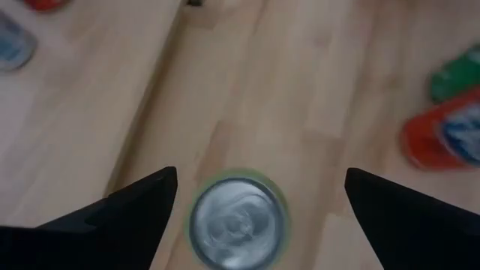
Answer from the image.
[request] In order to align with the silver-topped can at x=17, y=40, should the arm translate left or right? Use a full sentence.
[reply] In the photo, the silver-topped can at x=17, y=40 is found to the left of the gripper.
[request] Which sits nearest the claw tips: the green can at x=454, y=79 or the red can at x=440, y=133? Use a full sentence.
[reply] Out of the green can at x=454, y=79 and the red can at x=440, y=133, the TCP is closer to the red can.
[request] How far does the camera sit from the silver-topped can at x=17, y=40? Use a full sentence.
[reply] The photo places the silver-topped can at x=17, y=40 at a depth of 0.234 metres.
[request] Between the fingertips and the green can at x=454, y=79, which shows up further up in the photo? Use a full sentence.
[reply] The green can at x=454, y=79 is further up in the photo.
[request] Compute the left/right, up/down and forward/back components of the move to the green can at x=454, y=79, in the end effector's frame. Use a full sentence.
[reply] Measured from the fingertips in the tool frame, the green can at x=454, y=79 lies 0.196 metres right, 0.028 metres up and 0.143 metres forward.
